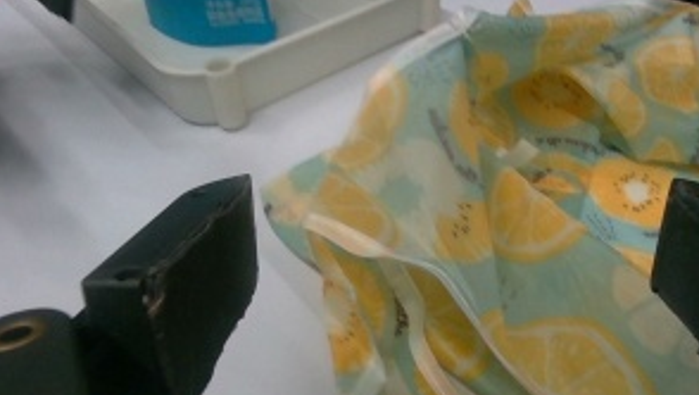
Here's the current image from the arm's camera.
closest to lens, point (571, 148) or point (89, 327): point (89, 327)
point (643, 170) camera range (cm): 24.3
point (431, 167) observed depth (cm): 15.8
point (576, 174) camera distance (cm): 24.5
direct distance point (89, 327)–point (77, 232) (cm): 19.9
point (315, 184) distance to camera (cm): 21.4
